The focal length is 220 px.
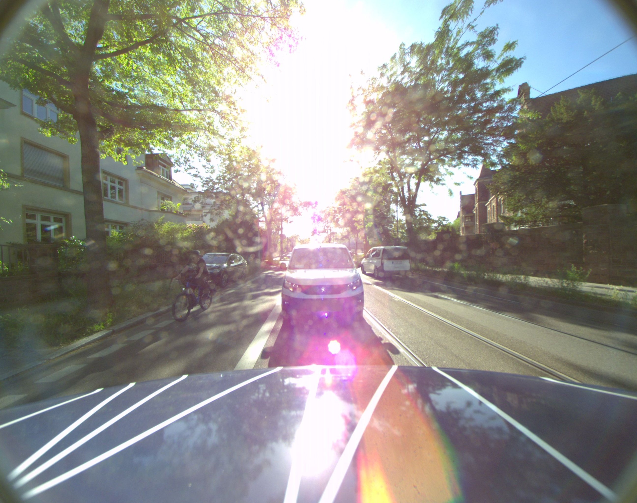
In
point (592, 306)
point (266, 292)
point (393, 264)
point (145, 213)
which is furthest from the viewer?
point (145, 213)

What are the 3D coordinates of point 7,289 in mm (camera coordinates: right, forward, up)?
(-8535, 6112, -960)

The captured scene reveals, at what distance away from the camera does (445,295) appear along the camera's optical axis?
8299 mm

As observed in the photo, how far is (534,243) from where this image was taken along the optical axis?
10.3m

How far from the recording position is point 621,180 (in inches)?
441

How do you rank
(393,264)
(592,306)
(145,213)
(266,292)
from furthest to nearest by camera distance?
(145,213), (393,264), (266,292), (592,306)

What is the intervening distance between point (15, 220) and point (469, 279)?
20344mm

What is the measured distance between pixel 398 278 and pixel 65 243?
655 inches

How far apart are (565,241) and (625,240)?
173 centimetres

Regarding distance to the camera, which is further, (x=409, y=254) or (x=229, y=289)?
(x=409, y=254)

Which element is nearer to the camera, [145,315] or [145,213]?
[145,315]

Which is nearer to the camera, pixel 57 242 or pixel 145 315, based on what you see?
pixel 145 315

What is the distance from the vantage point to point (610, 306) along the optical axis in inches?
217

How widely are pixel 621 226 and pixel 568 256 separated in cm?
185

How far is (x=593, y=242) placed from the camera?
26.6ft

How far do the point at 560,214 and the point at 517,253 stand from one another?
10.4 meters

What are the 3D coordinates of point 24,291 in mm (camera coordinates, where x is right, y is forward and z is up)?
(-8528, 6467, -1078)

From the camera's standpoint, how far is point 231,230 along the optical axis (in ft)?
87.8

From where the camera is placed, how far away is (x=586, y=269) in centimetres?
833

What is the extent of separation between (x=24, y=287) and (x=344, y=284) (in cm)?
926

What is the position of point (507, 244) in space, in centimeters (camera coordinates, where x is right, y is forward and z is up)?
(983, 1171, 52)

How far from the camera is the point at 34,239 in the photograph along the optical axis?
13113 mm

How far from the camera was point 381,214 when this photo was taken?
41.1 metres
